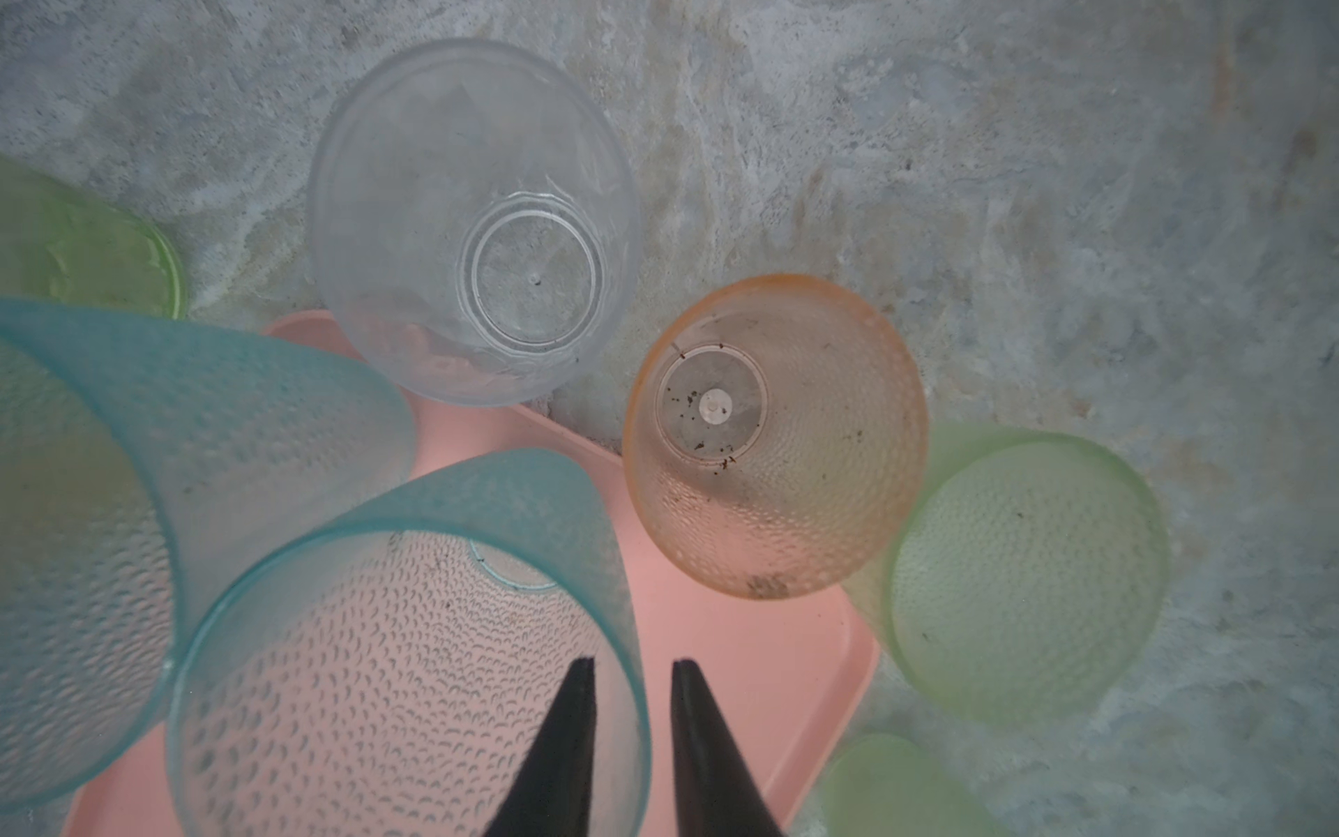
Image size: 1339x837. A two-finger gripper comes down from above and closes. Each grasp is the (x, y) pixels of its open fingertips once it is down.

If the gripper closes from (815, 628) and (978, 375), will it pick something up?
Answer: Yes

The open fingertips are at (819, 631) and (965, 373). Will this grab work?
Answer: Yes

